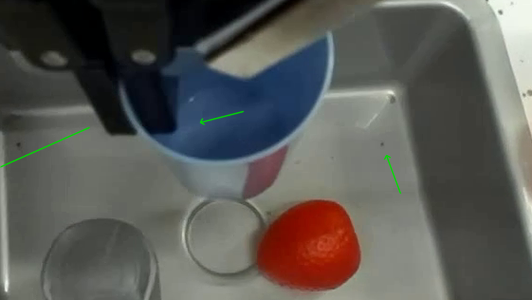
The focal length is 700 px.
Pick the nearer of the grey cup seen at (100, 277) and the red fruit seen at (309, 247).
The grey cup
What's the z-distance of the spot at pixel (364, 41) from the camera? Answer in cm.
34.1 cm
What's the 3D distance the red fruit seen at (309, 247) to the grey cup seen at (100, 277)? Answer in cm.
9.3 cm
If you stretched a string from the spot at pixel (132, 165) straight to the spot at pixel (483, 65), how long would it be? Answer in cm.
16.7 cm
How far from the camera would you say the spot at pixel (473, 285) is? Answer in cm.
31.8 cm
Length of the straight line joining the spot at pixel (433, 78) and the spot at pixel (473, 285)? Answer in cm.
10.1 cm
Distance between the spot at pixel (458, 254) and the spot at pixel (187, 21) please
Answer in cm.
24.0 cm
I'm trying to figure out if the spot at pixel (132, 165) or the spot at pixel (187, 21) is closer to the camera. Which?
The spot at pixel (187, 21)
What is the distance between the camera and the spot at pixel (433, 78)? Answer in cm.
34.7 cm
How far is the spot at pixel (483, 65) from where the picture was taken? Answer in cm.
30.9 cm
